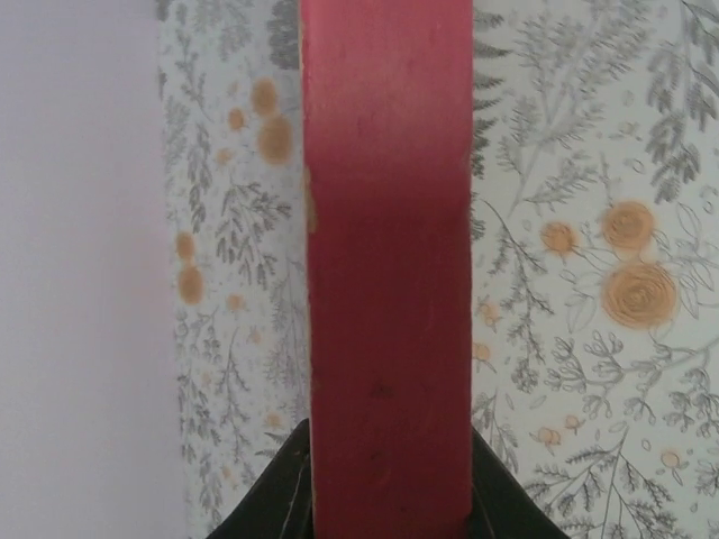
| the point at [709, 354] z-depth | 25.8 centimeters. |
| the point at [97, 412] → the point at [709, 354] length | 48.9 centimeters. |
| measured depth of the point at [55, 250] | 43.1 centimeters. |
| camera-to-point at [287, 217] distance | 42.4 centimeters. |
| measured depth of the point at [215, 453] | 50.1 centimeters. |
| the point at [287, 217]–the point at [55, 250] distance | 20.5 centimeters. |
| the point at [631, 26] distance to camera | 26.8 centimeters. |
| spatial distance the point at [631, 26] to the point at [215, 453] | 50.2 centimeters. |
